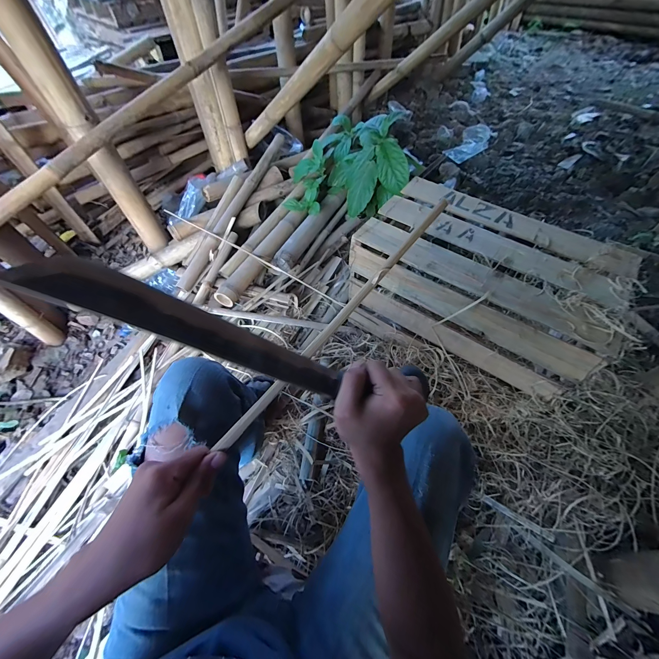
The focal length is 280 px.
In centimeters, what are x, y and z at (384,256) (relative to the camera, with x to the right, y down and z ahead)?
(13.5, -17.9, 69.1)

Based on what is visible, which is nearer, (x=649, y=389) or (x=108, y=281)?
(x=108, y=281)

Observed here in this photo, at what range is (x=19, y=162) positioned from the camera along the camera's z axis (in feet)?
3.060

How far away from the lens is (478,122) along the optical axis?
173.8 centimetres

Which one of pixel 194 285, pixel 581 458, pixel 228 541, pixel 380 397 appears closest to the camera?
pixel 380 397

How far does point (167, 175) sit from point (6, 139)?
2.022 ft

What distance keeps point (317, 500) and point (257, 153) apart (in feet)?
4.759

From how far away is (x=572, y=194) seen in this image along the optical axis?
54.06 inches

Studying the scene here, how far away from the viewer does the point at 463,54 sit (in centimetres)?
192.2

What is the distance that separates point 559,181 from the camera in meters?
1.430

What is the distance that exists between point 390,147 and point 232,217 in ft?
2.100

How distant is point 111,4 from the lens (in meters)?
1.663

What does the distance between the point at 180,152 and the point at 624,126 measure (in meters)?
2.561

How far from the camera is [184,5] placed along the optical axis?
36.34 inches

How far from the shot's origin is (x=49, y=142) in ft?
3.287

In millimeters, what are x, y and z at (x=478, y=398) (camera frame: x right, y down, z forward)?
(378, 175, 714)

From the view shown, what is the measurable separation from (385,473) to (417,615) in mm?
127

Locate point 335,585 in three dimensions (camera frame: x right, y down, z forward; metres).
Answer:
(0.007, 0.331, 0.365)

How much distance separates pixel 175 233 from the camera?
1107mm

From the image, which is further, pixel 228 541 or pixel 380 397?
pixel 228 541

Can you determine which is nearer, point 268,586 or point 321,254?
point 268,586

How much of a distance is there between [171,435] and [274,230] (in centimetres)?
92.0

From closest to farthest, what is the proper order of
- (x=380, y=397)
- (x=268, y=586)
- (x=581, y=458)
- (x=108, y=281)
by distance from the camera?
(x=108, y=281) < (x=380, y=397) < (x=268, y=586) < (x=581, y=458)
